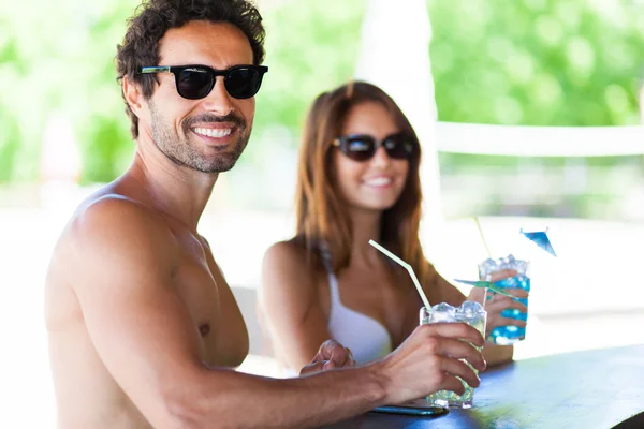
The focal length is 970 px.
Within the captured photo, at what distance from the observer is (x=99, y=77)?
56.4 feet

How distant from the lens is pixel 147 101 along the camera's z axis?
208cm

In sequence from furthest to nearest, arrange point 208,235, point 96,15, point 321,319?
point 96,15 > point 208,235 > point 321,319

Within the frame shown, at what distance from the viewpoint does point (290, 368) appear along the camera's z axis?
2846 mm

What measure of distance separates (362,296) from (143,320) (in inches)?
56.4

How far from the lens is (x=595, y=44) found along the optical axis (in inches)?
708

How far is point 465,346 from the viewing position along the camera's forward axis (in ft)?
5.72

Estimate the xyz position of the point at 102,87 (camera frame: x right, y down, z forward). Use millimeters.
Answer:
(-3944, -2286, 17484)

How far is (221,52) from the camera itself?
2059 millimetres

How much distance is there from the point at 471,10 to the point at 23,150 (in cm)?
880

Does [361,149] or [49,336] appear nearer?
[49,336]

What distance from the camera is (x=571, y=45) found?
1783 cm

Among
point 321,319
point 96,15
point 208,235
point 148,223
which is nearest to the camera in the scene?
point 148,223

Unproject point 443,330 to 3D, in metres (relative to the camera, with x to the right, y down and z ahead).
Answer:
(0.22, 0.21, 1.73)

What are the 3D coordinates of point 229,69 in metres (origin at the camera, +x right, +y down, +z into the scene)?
(-0.19, -0.30, 2.03)

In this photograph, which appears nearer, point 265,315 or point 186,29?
point 186,29

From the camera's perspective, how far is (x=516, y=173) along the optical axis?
18312 mm

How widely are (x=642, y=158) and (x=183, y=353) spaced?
1859 cm

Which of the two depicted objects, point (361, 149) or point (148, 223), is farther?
point (361, 149)

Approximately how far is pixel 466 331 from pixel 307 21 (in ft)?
52.3

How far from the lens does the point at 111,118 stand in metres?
18.4

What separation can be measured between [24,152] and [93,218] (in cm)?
1760

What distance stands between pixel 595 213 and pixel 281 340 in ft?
52.3
